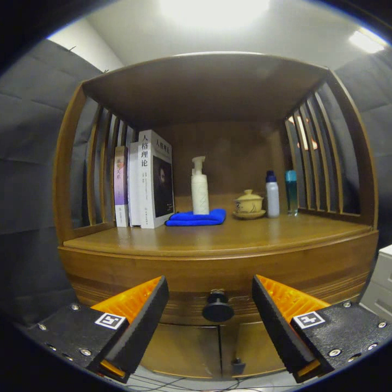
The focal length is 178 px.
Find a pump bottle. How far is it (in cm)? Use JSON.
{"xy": [199, 188], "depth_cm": 45.0}
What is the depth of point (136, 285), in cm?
20.1
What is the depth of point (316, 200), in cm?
39.5
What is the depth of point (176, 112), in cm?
45.3
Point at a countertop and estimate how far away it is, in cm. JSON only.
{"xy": [237, 237], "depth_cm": 26.7}
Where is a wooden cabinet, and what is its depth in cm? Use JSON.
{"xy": [117, 272], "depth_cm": 20.1}
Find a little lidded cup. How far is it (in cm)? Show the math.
Pixel: (248, 203)
Opposite edges: (235, 204), (262, 204)
Apparent size = 262 − 235 = 27 px
True size ≈ 7.0 cm
Distance from the camera = focal length × true size / apparent size = 178 × 7.0 / 27 = 46.1 cm
